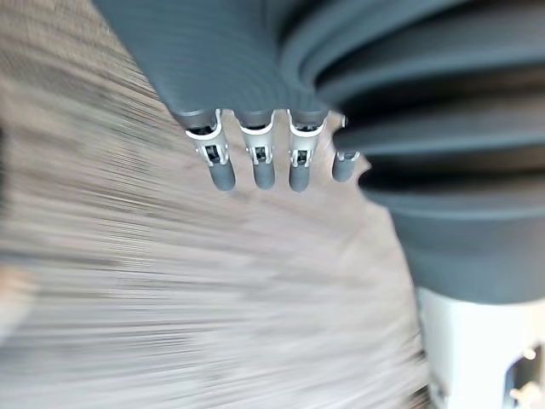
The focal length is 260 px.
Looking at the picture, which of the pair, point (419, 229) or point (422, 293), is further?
point (422, 293)

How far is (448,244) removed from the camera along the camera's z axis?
97 mm

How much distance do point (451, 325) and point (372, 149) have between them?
0.11 metres

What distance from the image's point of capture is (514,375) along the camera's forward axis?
15.6 centimetres

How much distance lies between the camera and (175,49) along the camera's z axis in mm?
69

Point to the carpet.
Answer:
(170, 299)

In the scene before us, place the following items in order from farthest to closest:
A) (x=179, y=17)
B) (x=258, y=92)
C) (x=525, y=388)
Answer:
(x=525, y=388)
(x=258, y=92)
(x=179, y=17)

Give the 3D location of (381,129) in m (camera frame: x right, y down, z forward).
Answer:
(0.024, -0.020, 0.061)

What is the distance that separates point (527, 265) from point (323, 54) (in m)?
0.11

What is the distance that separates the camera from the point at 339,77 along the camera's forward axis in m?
0.06

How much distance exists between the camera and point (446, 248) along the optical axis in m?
0.10

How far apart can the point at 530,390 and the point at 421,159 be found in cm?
21.2

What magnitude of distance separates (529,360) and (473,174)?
0.19m

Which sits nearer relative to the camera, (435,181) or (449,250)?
(435,181)

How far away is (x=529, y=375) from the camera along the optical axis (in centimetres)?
16.6

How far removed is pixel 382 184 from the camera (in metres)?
0.07

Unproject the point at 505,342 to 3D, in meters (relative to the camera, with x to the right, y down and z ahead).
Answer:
(0.108, 0.062, 0.123)

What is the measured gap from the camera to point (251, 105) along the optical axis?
0.09 meters
